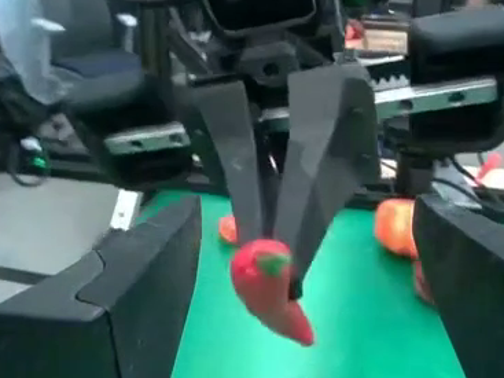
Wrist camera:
To aim at the red pepper seen at <261, 270>, where should the TCP go, across and up or down? Answer in millimeters. Roughly is fine. left: 14 millimetres, down: 15 millimetres
What depth does the camera see the red pepper seen at <261, 270> at? Answer in millimeters. Roughly is fine. 114 millimetres
